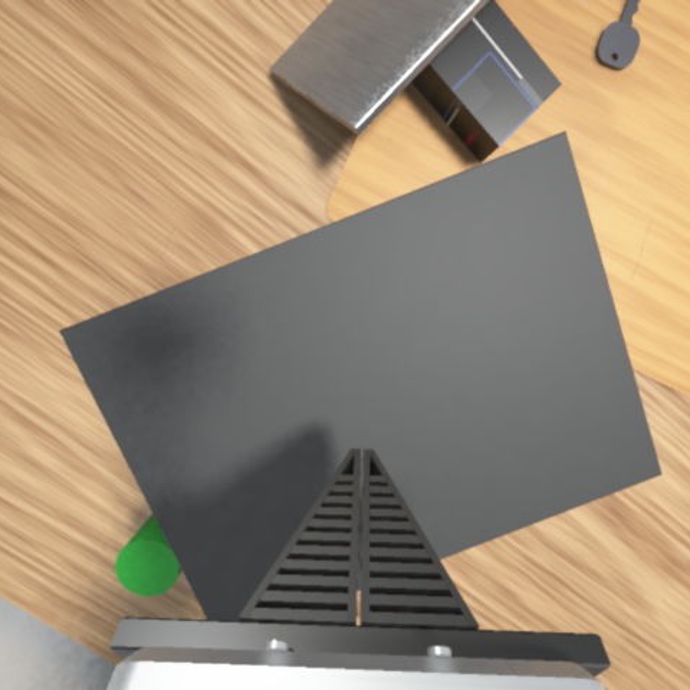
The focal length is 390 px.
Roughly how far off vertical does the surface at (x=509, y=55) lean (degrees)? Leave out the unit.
90
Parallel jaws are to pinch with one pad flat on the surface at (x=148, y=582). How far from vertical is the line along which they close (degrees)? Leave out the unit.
0
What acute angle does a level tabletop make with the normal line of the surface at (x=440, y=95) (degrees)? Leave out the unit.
0
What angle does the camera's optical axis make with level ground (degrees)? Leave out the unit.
82
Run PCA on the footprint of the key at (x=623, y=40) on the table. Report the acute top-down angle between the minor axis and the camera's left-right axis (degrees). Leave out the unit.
22
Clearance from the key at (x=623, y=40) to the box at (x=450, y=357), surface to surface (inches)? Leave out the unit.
3
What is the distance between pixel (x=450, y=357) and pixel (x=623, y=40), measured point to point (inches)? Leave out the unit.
8
